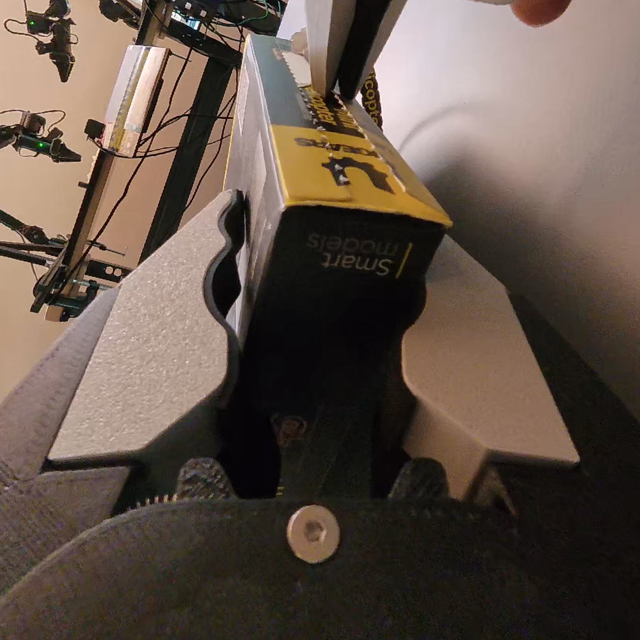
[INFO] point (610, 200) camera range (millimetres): 114
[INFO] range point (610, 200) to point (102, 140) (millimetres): 1398
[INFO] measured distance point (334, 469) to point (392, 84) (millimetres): 196
